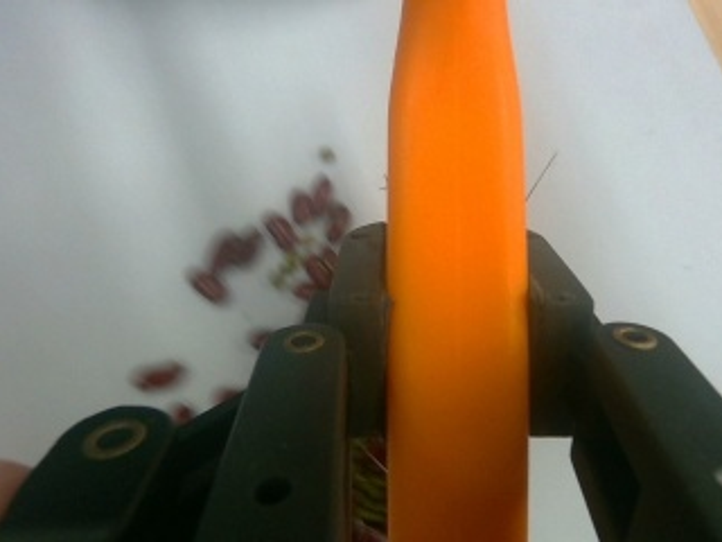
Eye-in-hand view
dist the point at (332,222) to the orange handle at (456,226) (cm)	12.9
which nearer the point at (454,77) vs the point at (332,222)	point at (454,77)
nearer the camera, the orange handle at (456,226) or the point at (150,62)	orange handle at (456,226)
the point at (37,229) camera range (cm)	16.6
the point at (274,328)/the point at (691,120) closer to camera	point at (274,328)
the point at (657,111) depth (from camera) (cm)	24.3
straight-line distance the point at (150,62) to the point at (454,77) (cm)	16.0
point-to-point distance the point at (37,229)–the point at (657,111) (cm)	27.9
